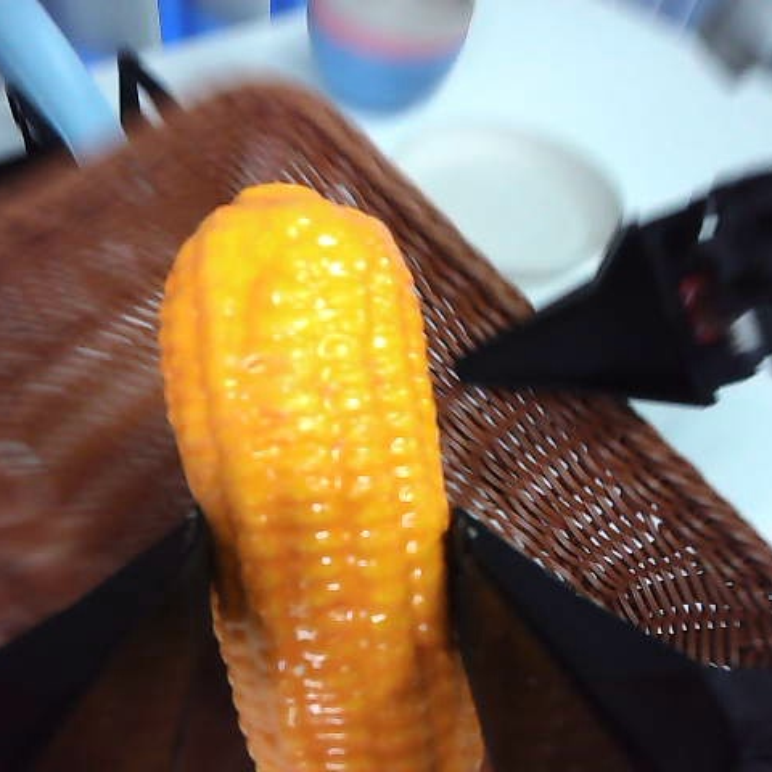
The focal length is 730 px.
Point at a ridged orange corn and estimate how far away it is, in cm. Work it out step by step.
Pixel: (298, 393)
Edge pixels: (200, 501), (439, 468)
Apparent span = √((439 − 200)² + (501 − 468)²) = 241 px
Real span ≈ 4.0 cm
Depth = focal length × real span / apparent span = 730 × 4.0 / 241 = 12.1 cm
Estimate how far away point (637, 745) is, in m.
0.068
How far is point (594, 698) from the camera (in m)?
0.076
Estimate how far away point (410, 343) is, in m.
0.123
